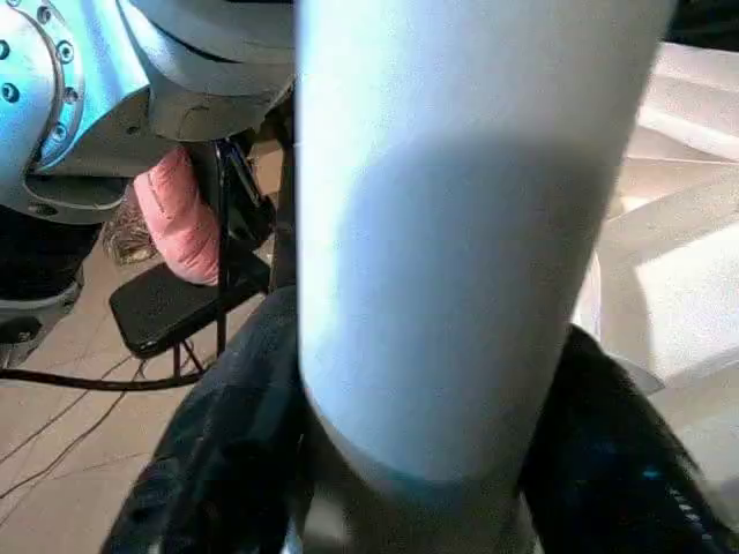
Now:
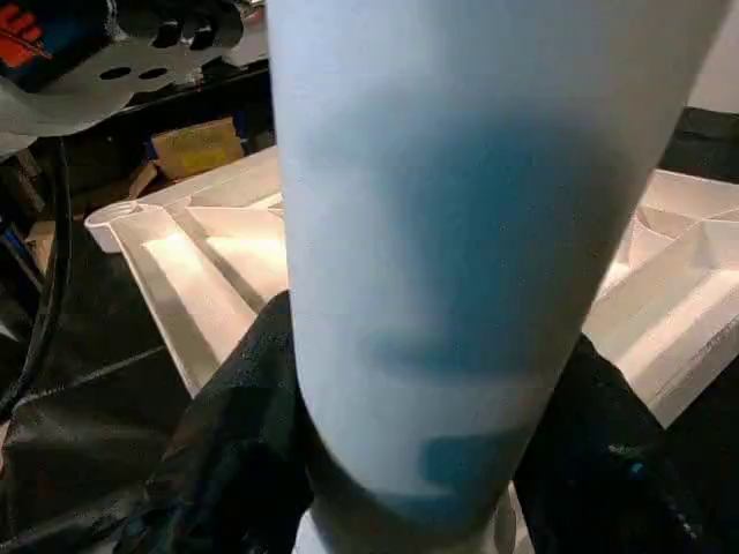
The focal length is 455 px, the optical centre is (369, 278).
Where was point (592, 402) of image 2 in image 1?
on the gripper
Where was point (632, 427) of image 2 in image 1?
on the gripper
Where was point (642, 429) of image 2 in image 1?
on the gripper
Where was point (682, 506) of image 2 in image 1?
on the gripper
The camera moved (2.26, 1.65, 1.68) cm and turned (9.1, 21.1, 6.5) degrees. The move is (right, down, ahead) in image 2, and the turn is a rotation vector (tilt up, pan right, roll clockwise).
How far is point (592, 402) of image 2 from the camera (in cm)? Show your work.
In image 1: it moves with the camera, so can't triangulate
Depth ≈ 6.8 cm
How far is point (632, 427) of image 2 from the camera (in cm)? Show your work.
In image 1: it moves with the camera, so can't triangulate
Depth ≈ 6.4 cm
